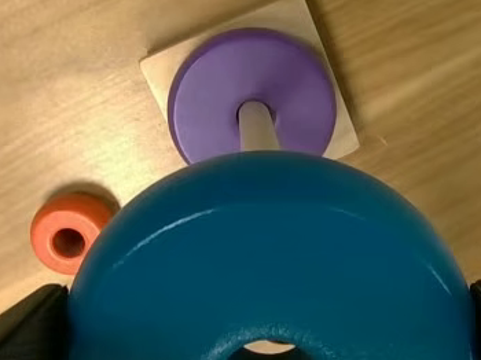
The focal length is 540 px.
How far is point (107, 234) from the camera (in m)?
0.08
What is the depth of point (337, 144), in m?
0.27
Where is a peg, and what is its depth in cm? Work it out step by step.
Pixel: (256, 128)
Opposite edges: (240, 128), (273, 124)
Size in pixels = √((273 - 240)² + (128 - 124)²) = 33 px
Actual size ≈ 1.3 cm
Depth = focal length × actual size / size in pixels = 540 × 1.3 / 33 = 21.3 cm
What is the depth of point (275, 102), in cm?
24.4
